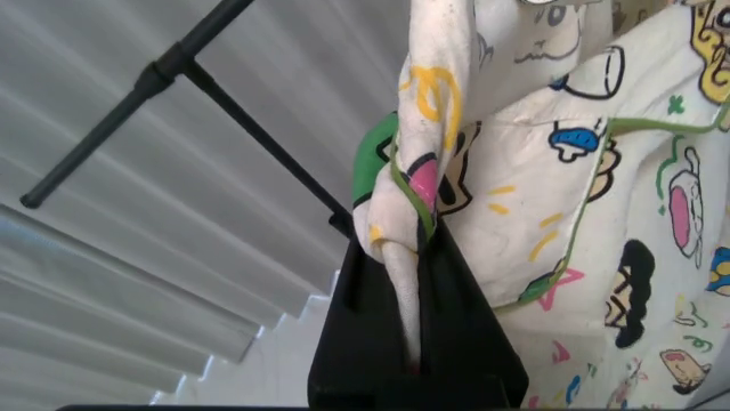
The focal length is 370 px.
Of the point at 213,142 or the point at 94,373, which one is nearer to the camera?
the point at 213,142

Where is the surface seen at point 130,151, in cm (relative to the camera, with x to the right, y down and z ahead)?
(-71.8, -17.5, 112.8)

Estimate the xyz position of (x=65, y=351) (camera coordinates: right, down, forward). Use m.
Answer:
(-1.318, 0.632, 1.612)

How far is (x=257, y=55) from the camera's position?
1066 mm

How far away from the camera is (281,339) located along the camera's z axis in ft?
5.72

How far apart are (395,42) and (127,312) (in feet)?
4.72

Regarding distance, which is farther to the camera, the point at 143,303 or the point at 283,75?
the point at 143,303

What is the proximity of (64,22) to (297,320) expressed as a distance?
1.38 m

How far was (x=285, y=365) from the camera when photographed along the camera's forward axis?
1644 millimetres

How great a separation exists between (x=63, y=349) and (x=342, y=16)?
180.7 cm

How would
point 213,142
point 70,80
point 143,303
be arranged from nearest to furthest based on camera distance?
point 70,80
point 213,142
point 143,303

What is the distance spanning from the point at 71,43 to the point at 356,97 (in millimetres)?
774

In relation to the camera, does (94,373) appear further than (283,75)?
Yes

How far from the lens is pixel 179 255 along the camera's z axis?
140.5 cm

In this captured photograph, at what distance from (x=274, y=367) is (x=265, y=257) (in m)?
0.54

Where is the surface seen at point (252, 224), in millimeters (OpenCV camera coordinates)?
(-431, 64, 1438)

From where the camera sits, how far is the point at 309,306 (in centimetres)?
176.7

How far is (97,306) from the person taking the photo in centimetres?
141.0

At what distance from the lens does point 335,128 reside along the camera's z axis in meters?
1.27

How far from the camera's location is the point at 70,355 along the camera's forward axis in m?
1.63

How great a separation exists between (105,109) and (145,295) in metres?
0.80

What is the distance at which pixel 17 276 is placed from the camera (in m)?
1.27

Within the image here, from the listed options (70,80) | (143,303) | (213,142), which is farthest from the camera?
(143,303)
